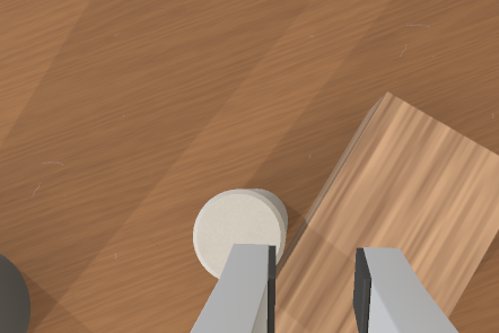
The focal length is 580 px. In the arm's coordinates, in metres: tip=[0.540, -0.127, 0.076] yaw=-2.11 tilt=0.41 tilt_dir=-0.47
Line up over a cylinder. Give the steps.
Cylinder: pixel (238, 225)
Where the gripper would land: (308, 249)
Error right in the picture ~ -0.022 m
Error up in the picture ~ 0.010 m
Picture right, in the arm's axes = (cos(yaw), sin(yaw)) = (cos(-2.11), sin(-2.11)) = (-0.513, -0.858)
Picture up, in the arm's axes = (-sin(yaw), cos(yaw)) = (0.858, -0.513)
Move = error right * picture right + error up * picture up = -0.022 * (-0.513, -0.858) + 0.010 * (0.858, -0.513) = (0.020, 0.014) m
Goal = tip + move = (0.540, -0.127) + (0.020, 0.014) = (0.560, -0.113) m
Length of the move = sqrt(0.020**2 + 0.014**2) = 0.024 m
Lined up before moving (within 0.02 m)? 0.024 >= 0.02, so no
